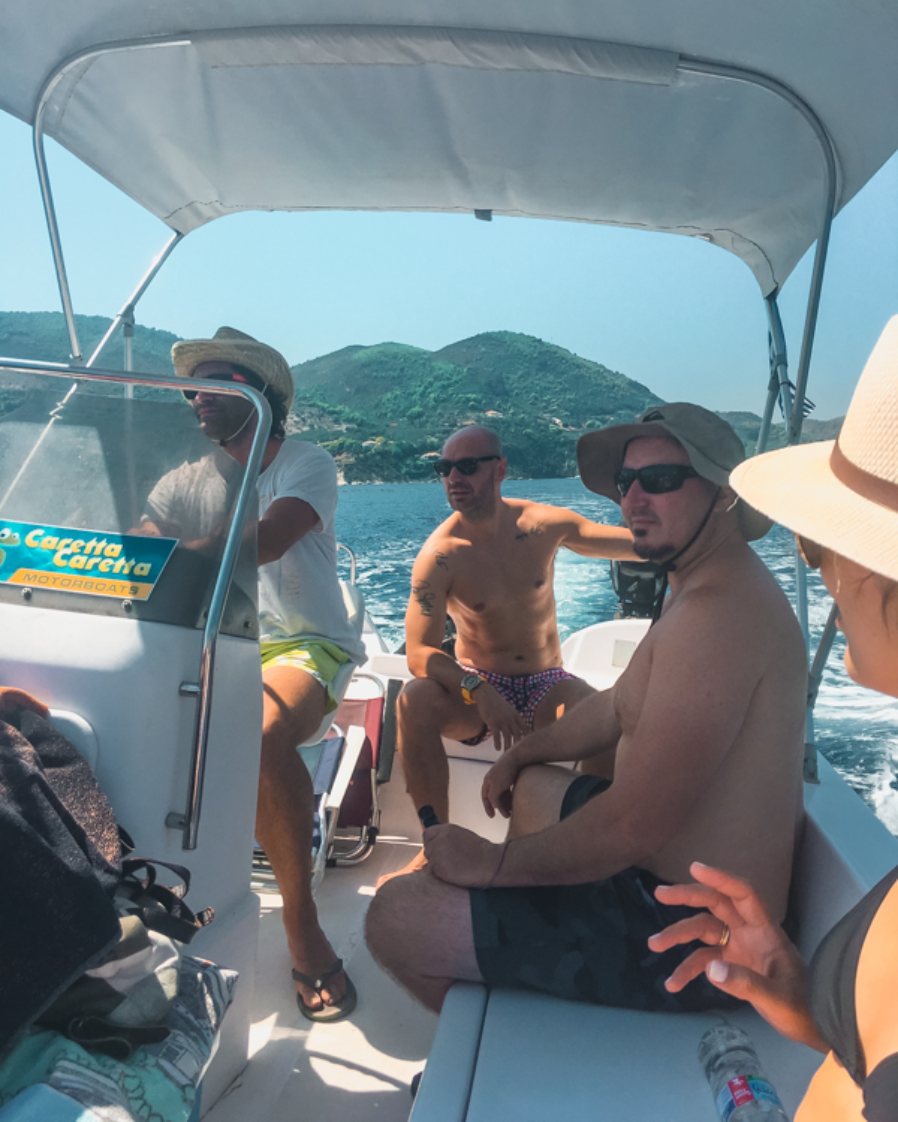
1. Tell me how wide the sun hat with brim at [687, 433] is. Measure in m. Answer in a sentence.
Measured across, the sun hat with brim at [687, 433] comes to 0.31 meters.
2. Need the black sunglasses at [654, 477]'s length. Measure in m. Answer in a sentence.
The actual length of the black sunglasses at [654, 477] is close to 0.16 meters.
3. What's the camera depth reading for the sun hat with brim at [687, 433]? Measure in m. Answer in a sentence.
The camera's distance to the sun hat with brim at [687, 433] comes out to 1.82 meters.
